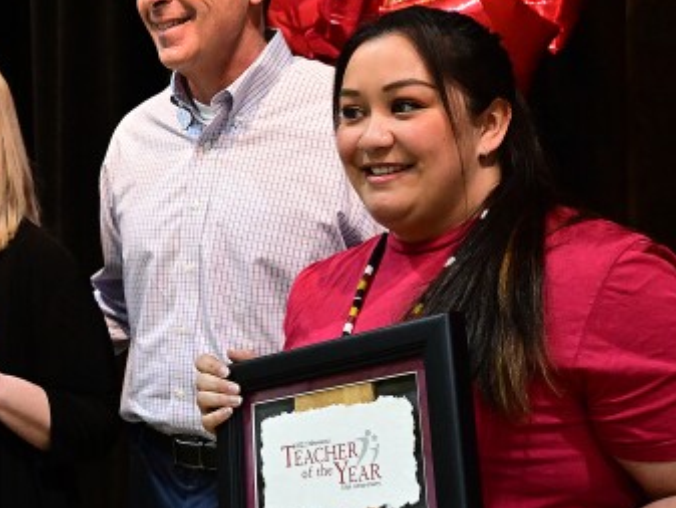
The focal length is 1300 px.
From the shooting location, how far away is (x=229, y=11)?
5.11 ft

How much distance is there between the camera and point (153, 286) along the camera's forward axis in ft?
5.22

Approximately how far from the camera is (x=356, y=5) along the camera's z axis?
222cm

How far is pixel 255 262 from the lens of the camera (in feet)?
4.99

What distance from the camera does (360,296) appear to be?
110 centimetres

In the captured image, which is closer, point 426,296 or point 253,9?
point 426,296

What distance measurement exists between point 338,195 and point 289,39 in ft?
2.75

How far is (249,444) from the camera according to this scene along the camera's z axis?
1.02m

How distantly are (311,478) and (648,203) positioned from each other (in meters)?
1.56

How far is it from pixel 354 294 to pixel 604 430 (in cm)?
25

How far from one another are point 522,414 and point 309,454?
0.51ft

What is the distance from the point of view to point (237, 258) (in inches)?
60.1

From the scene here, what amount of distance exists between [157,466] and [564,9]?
116cm

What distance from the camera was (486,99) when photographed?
3.38 feet

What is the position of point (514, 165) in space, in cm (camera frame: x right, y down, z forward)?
(13, -7, 104)

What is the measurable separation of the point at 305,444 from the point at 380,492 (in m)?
0.08

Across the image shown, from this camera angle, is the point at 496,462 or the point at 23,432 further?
the point at 23,432

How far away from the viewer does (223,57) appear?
5.16 feet

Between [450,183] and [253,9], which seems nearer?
[450,183]

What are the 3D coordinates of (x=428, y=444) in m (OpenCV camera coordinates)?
(0.06, 0.13, 0.89)

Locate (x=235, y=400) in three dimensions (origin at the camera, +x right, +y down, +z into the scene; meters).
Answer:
(-0.08, 0.12, 1.04)
